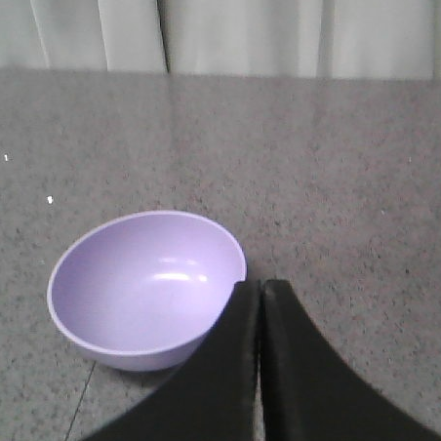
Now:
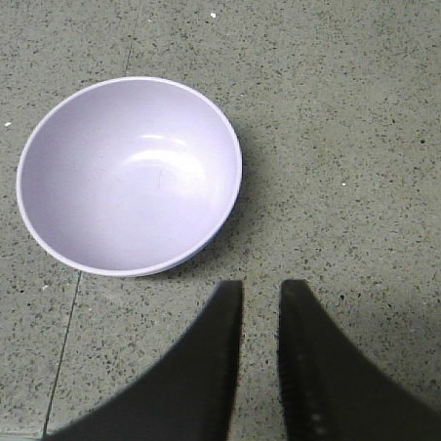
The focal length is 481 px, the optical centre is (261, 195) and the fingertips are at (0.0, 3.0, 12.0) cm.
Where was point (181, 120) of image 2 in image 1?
[197, 244]
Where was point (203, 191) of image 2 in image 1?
[211, 301]
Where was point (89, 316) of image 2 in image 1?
[90, 422]
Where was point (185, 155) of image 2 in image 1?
[199, 274]
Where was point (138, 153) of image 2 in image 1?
[157, 273]
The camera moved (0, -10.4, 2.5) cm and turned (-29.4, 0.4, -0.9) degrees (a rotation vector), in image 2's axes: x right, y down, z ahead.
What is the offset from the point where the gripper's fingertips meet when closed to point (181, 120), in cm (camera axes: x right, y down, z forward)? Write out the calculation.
Match in image 1: (197, 244)
Lens distortion: small
Corrected for the turn = (197, 244) rotated by (29.4, -0.4, 0.9) degrees = (189, -16)
Disparity in y = -16 - 120 = -136 px
Pixels from centre = -16 - 195 = -211 px
Depth = (focal length · move down - pixels from centre · move ahead) / disparity = (481 · (-10.4) - (-211) · 2.5) / (-136) = (-5002.4 - (-527.5)) / (-136) = -4474.9 / (-136) = 32.9 cm
Right of the camera = (x - centre x) · depth / focal length = (181 - 261) · 32.9 / 481 = -5.5 cm
Down from the camera = (y - centre y) · depth / focal length = (120 - 195) · 32.9 / 481 = -5.1 cm
From the fingertips = (right, down, depth) - fingertips = (-5.5, -5.1, 32.9) - (0.0, 3.0, 12.0) = (-5.5, -8.1, 20.9) cm
Would the fingertips close on that exact spot? no
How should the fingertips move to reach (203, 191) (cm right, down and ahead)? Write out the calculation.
Match in image 1: (211, 301)
Lens distortion: small
Corrected for the turn = (211, 301) rotated by (29.4, -0.4, 0.9) degrees = (207, 47)
Disparity in y = 47 - 191 = -144 px
Pixels from centre = 47 - 195 = -148 px
Depth = (focal length · move down - pixels from centre · move ahead) / disparity = (481 · (-10.4) - (-148) · 2.5) / (-144) = (-5002.4 - (-370)) / (-144) = -4632.4 / (-144) = 32.2 cm
Right of the camera = (x - centre x) · depth / focal length = (203 - 261) · 32.2 / 481 = -3.9 cm
Down from the camera = (y - centre y) · depth / focal length = (191 - 195) · 32.2 / 481 = -0.3 cm
From the fingertips = (right, down, depth) - fingertips = (-3.9, -0.3, 32.2) - (0.0, 3.0, 12.0) = (-3.9, -3.3, 20.2) cm
Would the fingertips close on that exact spot? no
